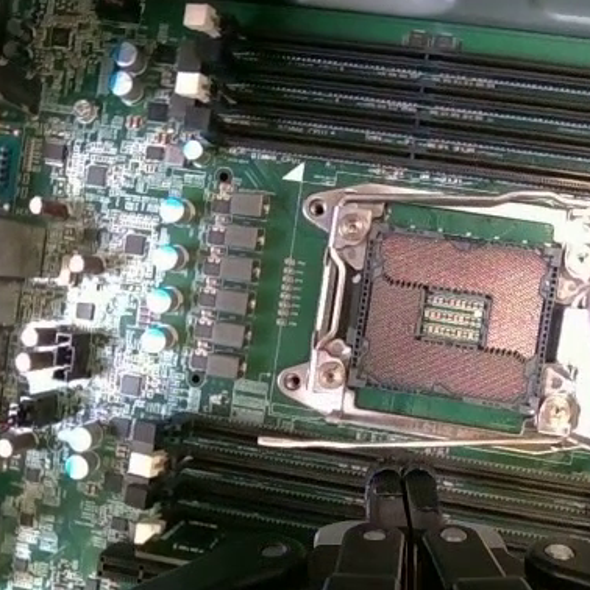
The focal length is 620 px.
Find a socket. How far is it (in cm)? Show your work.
Position in the image: (444, 311)
Edges: (362, 305), (546, 332)
Size in pixels = √((546 - 362)² + (332 - 305)²) = 186 px
Physical size ≈ 5.7 cm
Depth = focal length × physical size / size in pixels = 620 × 5.7 / 186 = 19.0 cm
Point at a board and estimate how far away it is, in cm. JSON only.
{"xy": [94, 163], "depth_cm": 20.4}
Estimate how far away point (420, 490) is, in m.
0.135
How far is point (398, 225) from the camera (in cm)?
19.4
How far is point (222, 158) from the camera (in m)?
0.199
